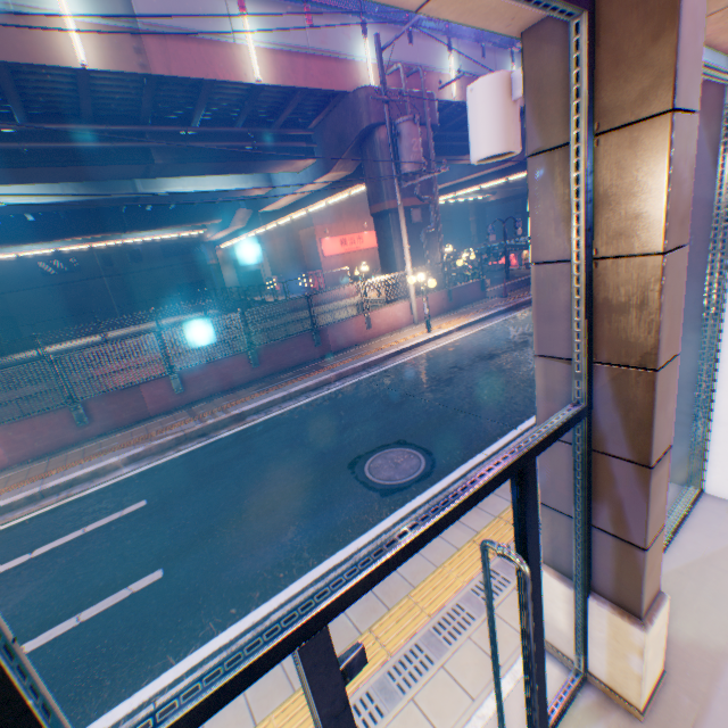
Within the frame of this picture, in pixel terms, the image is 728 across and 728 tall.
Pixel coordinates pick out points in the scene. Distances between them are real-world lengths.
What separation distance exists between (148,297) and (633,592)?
184 ft

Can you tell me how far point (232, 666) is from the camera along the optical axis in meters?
1.05

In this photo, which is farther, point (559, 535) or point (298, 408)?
point (298, 408)

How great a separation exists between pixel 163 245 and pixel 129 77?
133 feet

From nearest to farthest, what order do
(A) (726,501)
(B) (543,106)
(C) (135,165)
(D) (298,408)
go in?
(B) (543,106) → (A) (726,501) → (D) (298,408) → (C) (135,165)

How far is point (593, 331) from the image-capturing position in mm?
1995

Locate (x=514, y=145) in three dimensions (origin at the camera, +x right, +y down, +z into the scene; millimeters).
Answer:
(883, -1283, 2133)

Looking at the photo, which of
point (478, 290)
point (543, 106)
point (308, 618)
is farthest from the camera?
point (478, 290)

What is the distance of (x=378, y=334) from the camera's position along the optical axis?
14242 millimetres

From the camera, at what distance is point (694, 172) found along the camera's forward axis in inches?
137

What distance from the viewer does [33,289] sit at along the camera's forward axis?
40281 mm

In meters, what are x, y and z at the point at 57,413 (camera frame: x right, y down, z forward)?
(-7.49, 1.21, 8.89)

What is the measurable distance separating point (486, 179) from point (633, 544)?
99.8 feet

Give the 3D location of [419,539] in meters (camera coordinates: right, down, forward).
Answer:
(0.21, 0.68, 1.41)

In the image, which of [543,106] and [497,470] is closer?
[497,470]

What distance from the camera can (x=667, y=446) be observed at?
210cm

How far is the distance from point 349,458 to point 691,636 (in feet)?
15.7

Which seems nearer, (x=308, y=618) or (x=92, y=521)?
(x=308, y=618)

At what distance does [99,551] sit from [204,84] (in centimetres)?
1412

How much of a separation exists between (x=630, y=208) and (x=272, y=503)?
19.1 ft

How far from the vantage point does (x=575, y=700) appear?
267 centimetres

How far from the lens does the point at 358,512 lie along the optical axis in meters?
5.31

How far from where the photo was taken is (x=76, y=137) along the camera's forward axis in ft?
41.2
